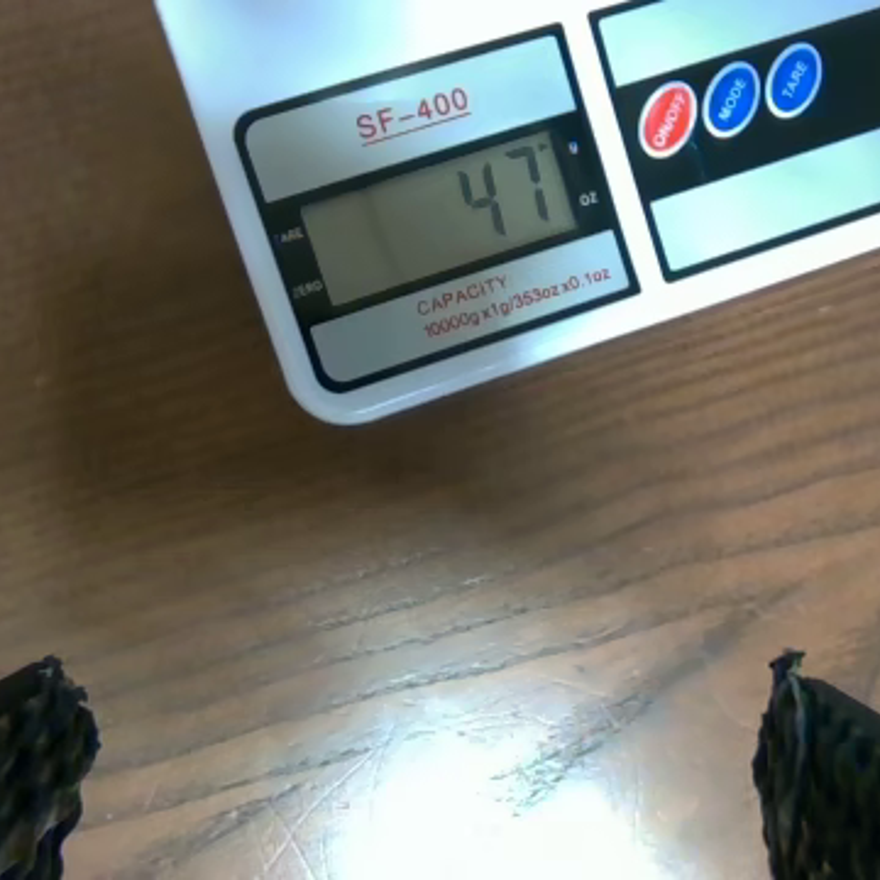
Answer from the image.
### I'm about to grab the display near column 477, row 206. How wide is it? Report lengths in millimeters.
About 19 mm.

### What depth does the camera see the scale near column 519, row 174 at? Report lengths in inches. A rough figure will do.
It's roughly 6 in from the lens.

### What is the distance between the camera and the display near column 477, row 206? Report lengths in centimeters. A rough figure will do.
Looks like 15 cm.

